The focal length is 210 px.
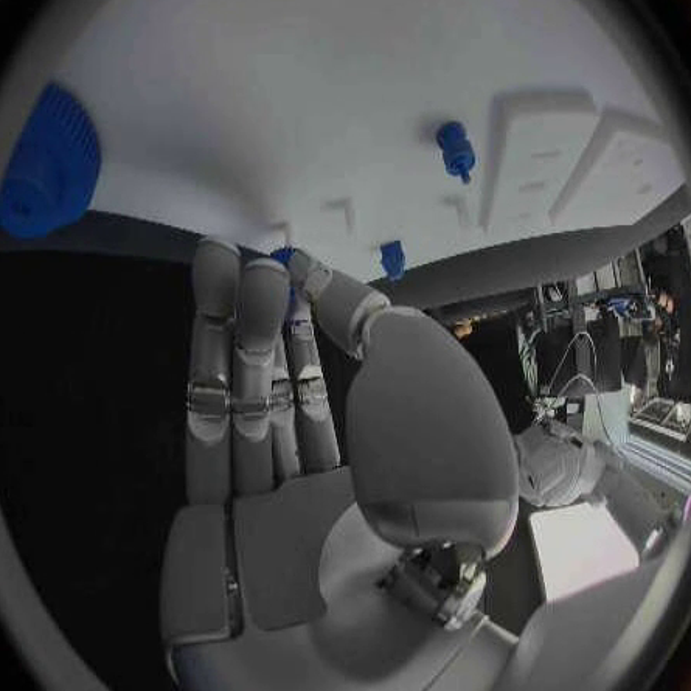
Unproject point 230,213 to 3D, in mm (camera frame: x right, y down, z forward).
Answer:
(-65, -60, 99)

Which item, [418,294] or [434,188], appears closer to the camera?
[434,188]

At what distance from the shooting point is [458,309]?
1278 millimetres

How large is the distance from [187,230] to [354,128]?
11.6 centimetres

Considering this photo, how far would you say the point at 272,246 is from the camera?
0.474 ft

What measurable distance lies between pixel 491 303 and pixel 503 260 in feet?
3.569

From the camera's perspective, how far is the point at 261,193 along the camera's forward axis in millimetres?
92

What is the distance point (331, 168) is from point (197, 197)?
6.9cm

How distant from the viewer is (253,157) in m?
0.071

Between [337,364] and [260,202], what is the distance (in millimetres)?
972

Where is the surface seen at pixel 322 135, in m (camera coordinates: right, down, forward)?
(-0.009, -0.069, 0.069)

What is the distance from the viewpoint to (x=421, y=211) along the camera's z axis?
0.427 ft

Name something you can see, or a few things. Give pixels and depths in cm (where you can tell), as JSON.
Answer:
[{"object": "small blue peg", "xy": [454, 146], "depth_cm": 6.6}, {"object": "blue ridged disc", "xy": [41, 163]}]

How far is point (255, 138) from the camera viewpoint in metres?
0.062

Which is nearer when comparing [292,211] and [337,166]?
[337,166]

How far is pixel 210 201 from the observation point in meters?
0.085

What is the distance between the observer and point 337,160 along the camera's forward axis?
0.083m

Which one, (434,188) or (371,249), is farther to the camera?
(371,249)
